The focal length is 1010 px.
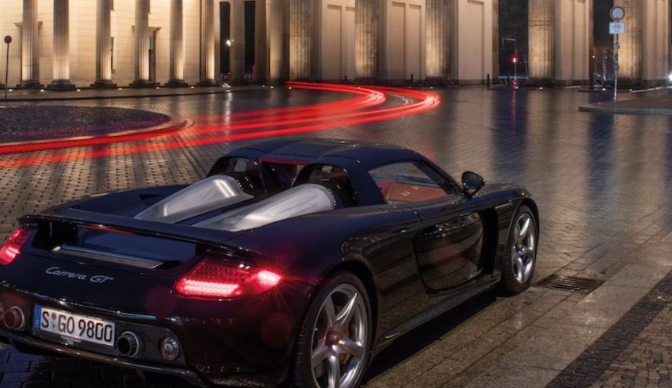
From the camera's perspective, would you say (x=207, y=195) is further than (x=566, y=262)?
No

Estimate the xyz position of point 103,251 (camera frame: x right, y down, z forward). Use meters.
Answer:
(-1.11, 0.27, 4.87)

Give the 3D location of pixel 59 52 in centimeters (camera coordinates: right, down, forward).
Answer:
(-1503, -773, 5482)

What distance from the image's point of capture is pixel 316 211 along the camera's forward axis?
17.9 ft

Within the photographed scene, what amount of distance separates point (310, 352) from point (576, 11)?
183ft

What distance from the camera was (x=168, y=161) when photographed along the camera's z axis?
16.0 m

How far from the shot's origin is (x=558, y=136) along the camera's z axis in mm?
21201

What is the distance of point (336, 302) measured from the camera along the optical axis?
4867mm

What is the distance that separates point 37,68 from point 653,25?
112ft

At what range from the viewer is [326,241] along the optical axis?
4.80m

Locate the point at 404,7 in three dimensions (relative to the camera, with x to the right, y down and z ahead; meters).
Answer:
(4.28, -11.73, 62.58)

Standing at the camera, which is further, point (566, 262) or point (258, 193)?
point (566, 262)

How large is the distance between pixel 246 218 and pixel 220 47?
233 ft

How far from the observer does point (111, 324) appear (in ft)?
14.8

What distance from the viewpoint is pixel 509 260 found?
268 inches

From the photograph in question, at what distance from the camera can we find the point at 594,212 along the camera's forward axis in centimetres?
1078

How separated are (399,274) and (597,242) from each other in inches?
166

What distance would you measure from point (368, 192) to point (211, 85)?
195 feet

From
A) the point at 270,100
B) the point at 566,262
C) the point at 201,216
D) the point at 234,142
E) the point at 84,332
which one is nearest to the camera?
the point at 84,332

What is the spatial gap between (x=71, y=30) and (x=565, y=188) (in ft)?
156

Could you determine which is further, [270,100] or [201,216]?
[270,100]

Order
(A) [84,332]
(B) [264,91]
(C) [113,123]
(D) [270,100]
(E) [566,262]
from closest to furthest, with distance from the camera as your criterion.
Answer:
(A) [84,332]
(E) [566,262]
(C) [113,123]
(D) [270,100]
(B) [264,91]

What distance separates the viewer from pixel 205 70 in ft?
218
